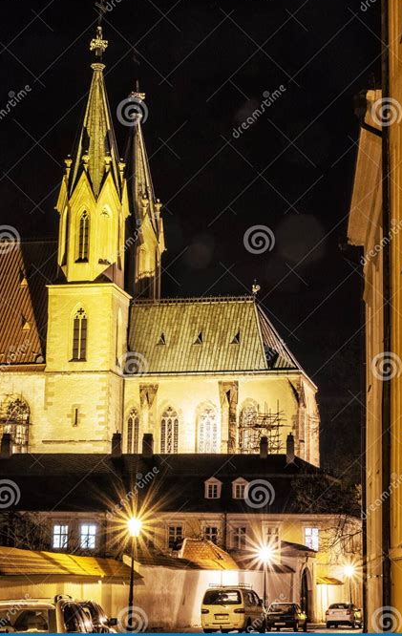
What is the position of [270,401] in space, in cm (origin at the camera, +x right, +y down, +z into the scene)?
(436, 523, 7760)

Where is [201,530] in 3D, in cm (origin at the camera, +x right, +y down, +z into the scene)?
(5, 1104, 6448)

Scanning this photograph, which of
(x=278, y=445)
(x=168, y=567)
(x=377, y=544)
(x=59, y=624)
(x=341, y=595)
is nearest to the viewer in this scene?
(x=59, y=624)

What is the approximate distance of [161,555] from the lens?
55.5 meters

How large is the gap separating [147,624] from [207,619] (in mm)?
13438

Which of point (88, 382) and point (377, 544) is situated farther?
point (88, 382)

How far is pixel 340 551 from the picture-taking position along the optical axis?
60918 millimetres

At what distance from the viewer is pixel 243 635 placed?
11091 millimetres

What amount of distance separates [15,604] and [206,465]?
55.6 meters

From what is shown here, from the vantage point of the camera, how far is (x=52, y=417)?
74.9 metres

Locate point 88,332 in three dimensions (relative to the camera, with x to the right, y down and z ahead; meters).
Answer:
(-6.90, 0.91, 75.91)

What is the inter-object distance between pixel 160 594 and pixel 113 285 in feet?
102

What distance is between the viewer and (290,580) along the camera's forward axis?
59568 millimetres

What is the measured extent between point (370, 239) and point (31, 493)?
44.6 metres

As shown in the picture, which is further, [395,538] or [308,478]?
[308,478]

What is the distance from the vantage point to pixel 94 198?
7557 cm

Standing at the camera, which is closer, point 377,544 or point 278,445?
point 377,544

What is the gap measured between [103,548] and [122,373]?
19.1m

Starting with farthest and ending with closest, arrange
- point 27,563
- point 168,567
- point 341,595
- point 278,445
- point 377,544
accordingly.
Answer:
point 278,445 → point 341,595 → point 168,567 → point 27,563 → point 377,544

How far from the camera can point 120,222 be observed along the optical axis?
254 feet

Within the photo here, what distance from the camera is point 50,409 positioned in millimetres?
75046

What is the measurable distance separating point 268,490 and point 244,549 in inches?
190

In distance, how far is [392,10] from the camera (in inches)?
668
